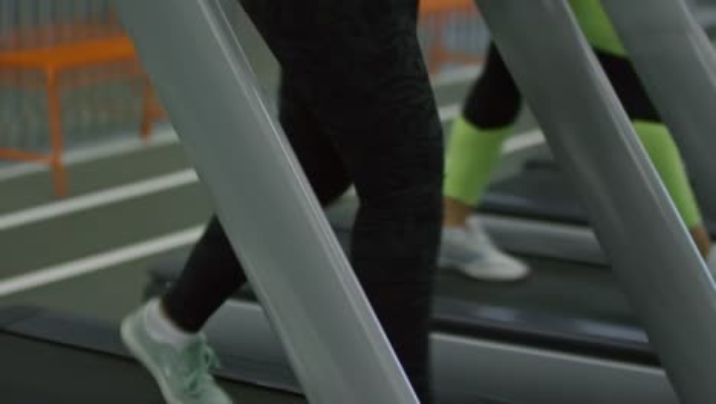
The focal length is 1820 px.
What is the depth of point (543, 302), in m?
4.571
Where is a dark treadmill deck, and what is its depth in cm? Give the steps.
Position in the image: (523, 308)
Endpoints: (152, 271), (643, 331)
Apparent size = √((643 - 152)² + (331 - 271)²) = 495 px
True size ≈ 120.5 cm
Depth = focal length × true size / apparent size = 1820 × 120.5 / 495 = 443.1 cm
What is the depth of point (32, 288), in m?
4.862
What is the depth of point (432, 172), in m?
3.086
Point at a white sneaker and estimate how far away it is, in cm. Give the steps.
Position in the image: (478, 254)
Endpoints: (442, 237), (523, 277)
Apparent size = √((523 - 442)² + (277 - 237)²) = 90 px
True size ≈ 23.4 cm
Depth = focal length × true size / apparent size = 1820 × 23.4 / 90 = 473.2 cm
